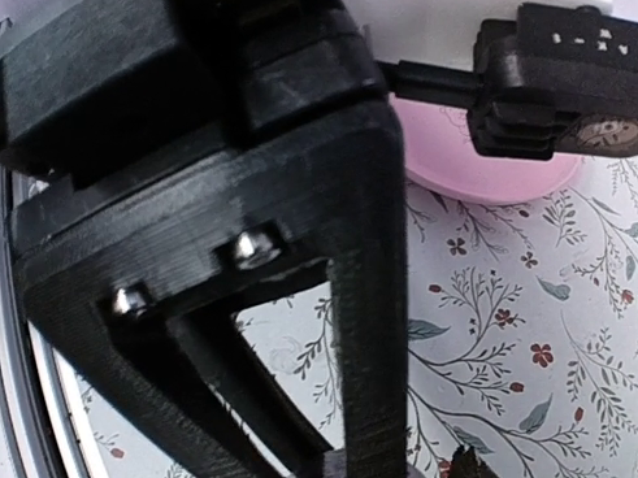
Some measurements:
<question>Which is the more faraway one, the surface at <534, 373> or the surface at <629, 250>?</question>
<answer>the surface at <629, 250></answer>
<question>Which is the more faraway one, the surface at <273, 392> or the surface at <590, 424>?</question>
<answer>the surface at <590, 424></answer>
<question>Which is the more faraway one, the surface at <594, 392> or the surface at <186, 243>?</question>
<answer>the surface at <594, 392></answer>
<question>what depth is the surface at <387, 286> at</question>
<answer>58 mm</answer>
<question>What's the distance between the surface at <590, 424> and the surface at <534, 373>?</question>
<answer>54 mm</answer>
